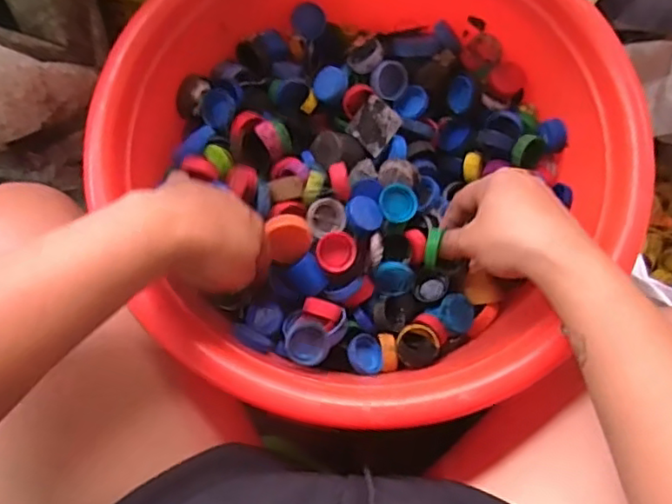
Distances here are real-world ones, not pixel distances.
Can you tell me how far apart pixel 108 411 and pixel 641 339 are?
1.020ft

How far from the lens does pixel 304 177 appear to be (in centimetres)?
49.3

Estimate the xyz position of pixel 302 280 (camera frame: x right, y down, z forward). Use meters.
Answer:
(-0.026, 0.022, 0.484)

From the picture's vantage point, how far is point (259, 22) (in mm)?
536

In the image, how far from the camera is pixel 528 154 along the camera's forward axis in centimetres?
50.4

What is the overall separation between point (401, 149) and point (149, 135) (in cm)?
20.3

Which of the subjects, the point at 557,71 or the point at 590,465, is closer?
the point at 590,465

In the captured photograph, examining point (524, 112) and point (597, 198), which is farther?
point (524, 112)

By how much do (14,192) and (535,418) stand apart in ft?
1.296

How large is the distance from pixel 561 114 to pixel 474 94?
0.073m

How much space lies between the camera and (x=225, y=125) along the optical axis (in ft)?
1.698

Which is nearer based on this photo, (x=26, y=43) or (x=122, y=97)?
(x=122, y=97)

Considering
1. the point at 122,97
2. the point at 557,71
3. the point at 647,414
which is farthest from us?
the point at 557,71

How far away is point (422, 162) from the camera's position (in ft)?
1.712

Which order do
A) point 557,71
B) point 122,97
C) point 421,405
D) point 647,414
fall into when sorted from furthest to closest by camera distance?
1. point 557,71
2. point 122,97
3. point 421,405
4. point 647,414

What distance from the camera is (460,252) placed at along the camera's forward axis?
41.9 centimetres

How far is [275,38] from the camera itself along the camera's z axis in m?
0.550

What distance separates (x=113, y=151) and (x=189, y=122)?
0.331 feet

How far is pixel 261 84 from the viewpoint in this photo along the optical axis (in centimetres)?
53.9

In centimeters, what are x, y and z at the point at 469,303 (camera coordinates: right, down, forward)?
(10.8, 4.2, 50.3)

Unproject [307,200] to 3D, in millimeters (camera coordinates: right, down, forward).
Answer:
(-23, -41, 490)

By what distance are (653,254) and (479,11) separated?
37.4 centimetres

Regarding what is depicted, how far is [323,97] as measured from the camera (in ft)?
1.755
